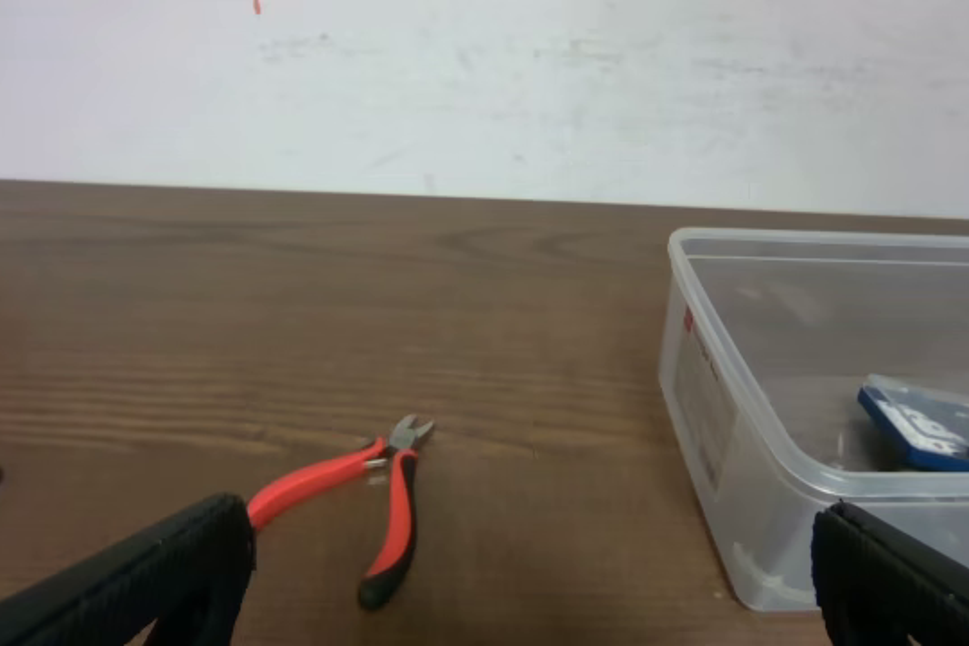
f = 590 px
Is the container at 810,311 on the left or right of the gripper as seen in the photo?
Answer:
right
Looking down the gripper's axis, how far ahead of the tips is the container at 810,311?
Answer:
26.0 cm
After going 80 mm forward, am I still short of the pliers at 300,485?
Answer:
yes
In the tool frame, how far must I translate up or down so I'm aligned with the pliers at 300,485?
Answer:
down: 12.1 cm
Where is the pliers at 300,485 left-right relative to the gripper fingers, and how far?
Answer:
left: 11.4 cm
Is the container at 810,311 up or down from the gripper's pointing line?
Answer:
down
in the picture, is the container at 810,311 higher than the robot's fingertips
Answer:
yes
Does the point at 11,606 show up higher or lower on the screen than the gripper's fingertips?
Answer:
lower
